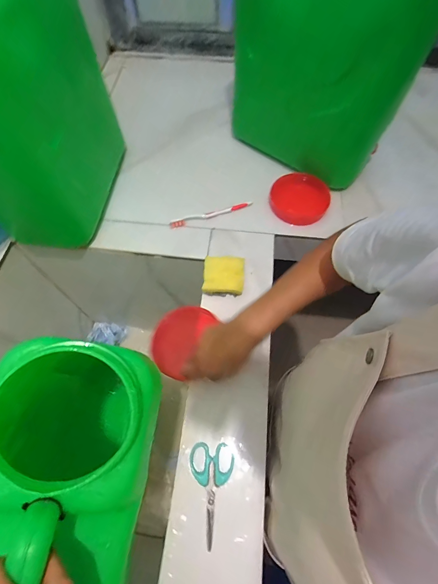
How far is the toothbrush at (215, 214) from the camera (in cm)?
62.3
